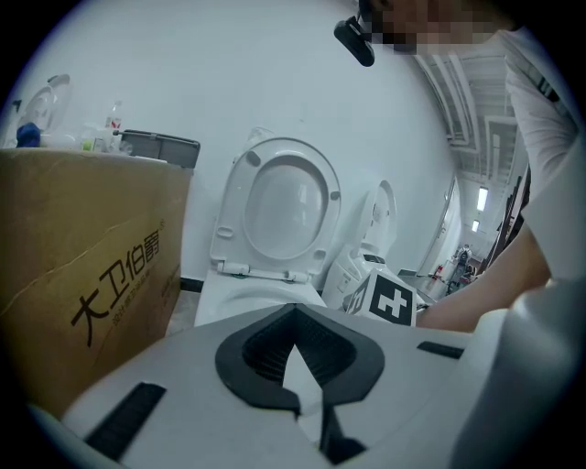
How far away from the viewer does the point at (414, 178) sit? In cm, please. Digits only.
101.0
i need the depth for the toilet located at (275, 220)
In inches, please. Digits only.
15.1
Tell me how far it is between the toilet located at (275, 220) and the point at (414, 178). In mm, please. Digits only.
1444
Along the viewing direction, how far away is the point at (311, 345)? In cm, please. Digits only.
7.9
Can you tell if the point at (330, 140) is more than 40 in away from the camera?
no
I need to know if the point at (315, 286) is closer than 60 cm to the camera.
no
